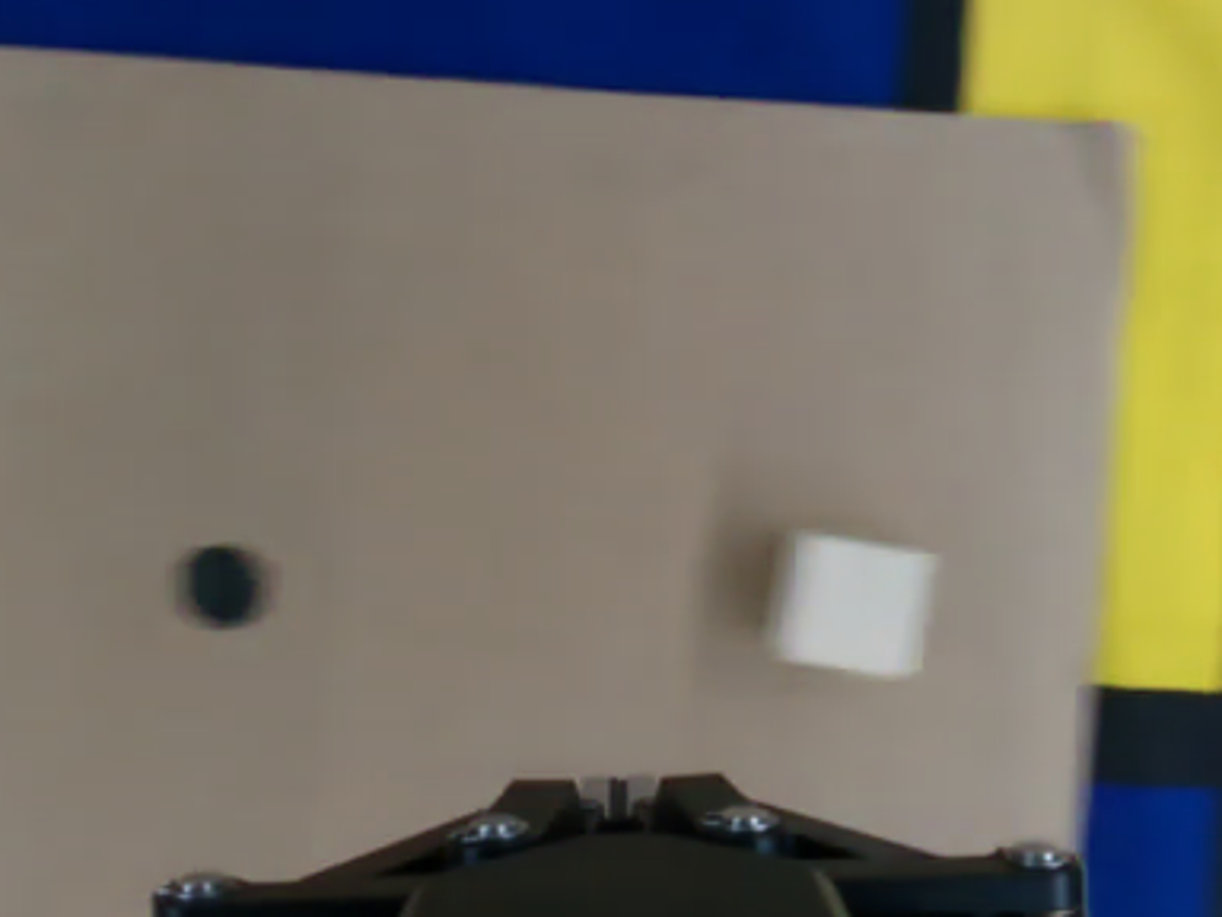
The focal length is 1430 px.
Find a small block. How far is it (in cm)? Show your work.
Position in the image: (854, 587)
Edge pixels: (773, 593), (927, 617)
Span in the image = √((927 − 773)² + (617 − 593)²) = 156 px
Real span ≈ 3.9 cm
Distance from the camera = focal length × real span ÷ span in the image = 1430 × 3.9 ÷ 156 = 35.8 cm
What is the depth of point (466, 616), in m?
0.376
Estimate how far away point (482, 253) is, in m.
0.374
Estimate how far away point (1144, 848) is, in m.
0.388
